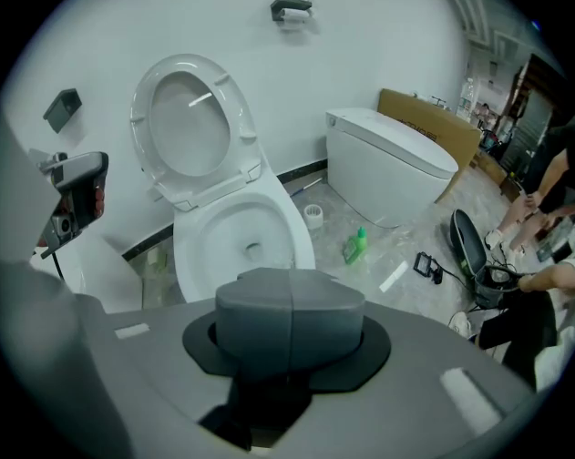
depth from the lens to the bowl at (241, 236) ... 55.4cm
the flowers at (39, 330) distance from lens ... No flowers visible
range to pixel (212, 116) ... 31.0cm
